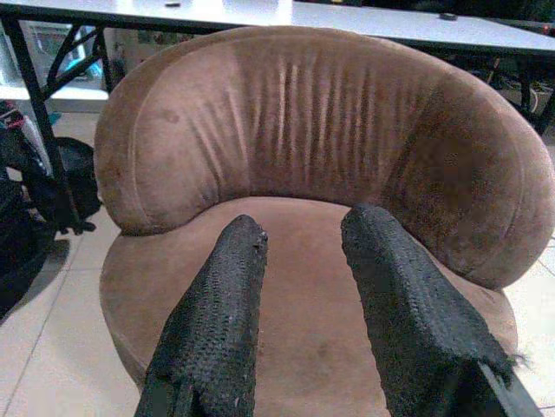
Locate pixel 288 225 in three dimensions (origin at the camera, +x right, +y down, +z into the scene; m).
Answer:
(0.017, 0.037, 0.756)

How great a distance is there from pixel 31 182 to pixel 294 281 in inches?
41.42

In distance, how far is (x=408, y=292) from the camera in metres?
0.07

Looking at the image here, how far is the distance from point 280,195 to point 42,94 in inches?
28.47

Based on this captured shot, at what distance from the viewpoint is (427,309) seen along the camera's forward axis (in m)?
0.06

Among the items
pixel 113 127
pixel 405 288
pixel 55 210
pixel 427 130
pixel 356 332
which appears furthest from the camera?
pixel 55 210

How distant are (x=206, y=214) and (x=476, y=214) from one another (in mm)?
547

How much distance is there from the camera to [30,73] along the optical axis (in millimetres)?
931

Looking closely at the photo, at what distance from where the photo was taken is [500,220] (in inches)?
24.78

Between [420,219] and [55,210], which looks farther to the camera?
[55,210]

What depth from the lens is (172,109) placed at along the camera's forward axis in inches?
26.73

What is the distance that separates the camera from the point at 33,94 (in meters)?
0.95

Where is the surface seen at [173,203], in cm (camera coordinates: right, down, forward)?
(-21.3, -0.9, 70.6)

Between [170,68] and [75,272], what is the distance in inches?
29.73

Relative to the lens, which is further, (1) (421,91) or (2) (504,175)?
(1) (421,91)

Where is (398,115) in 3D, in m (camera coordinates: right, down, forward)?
(0.260, -0.204, 0.778)

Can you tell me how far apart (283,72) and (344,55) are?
14.6cm

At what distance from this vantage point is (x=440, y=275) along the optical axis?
2.87 inches

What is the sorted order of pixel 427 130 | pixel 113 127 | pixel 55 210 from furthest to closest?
pixel 55 210 → pixel 427 130 → pixel 113 127

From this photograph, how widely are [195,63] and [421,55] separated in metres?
0.50

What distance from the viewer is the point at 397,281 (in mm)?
70

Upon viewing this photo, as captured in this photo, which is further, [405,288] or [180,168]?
[180,168]

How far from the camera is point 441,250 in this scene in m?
0.74
